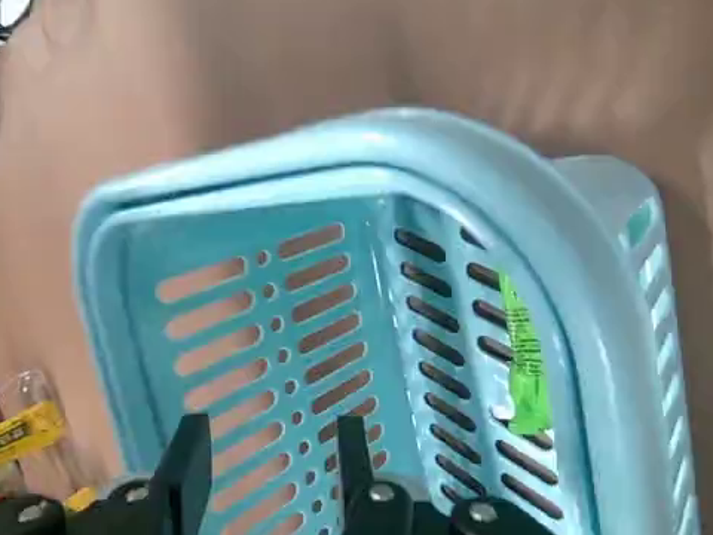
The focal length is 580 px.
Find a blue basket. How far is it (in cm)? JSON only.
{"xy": [284, 283], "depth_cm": 32.3}
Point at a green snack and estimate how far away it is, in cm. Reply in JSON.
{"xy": [526, 378], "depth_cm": 27.9}
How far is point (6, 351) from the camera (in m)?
1.036
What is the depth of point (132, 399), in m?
0.270
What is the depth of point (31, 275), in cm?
83.2
